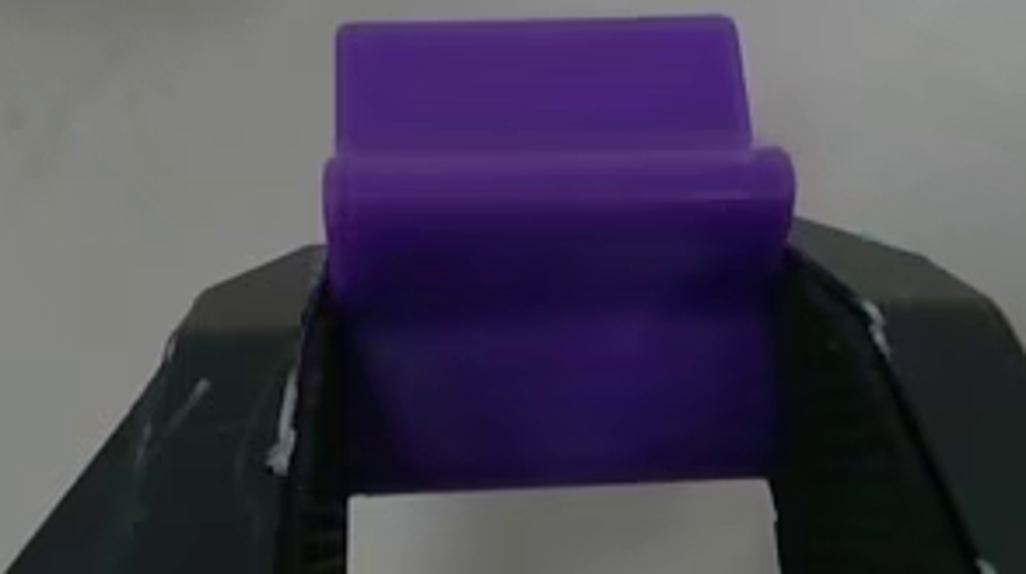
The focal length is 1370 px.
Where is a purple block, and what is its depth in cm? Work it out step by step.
Location: (544, 250)
Endpoints: (328, 258), (786, 250)
Size in pixels = √((786 - 328)² + (258 - 250)²) = 458 px
True size ≈ 2.8 cm
Distance = focal length · true size / size in pixels = 1370 · 2.8 / 458 = 8.4 cm
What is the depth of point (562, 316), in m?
0.087
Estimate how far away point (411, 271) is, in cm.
8.5
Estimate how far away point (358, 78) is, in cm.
9.8
